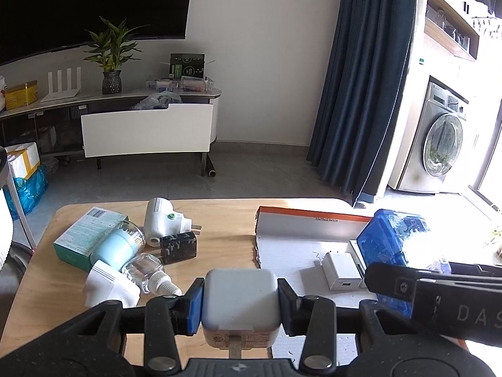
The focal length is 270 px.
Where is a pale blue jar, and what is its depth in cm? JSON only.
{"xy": [119, 246], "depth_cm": 28.4}
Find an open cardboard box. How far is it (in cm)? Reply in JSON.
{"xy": [278, 255], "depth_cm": 36.2}
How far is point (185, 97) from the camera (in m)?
1.079
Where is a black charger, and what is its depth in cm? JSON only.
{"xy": [179, 248], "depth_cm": 32.0}
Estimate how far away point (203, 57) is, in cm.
119.1
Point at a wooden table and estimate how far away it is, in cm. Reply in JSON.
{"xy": [48, 301], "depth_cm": 24.5}
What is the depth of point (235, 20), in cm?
113.1
